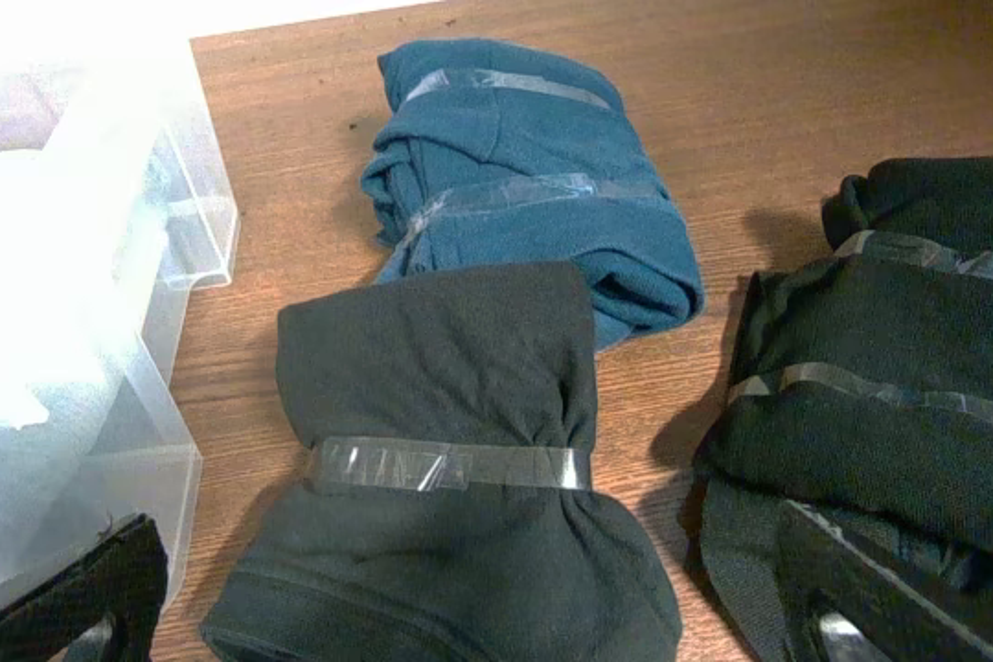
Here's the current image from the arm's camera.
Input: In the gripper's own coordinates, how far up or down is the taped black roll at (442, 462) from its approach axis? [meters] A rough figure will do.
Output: You'd move 0.05 m down.
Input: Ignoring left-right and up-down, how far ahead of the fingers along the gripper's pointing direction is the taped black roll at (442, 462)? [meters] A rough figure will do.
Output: Close to 0.09 m.
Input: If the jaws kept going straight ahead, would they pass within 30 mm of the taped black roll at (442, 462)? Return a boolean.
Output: False
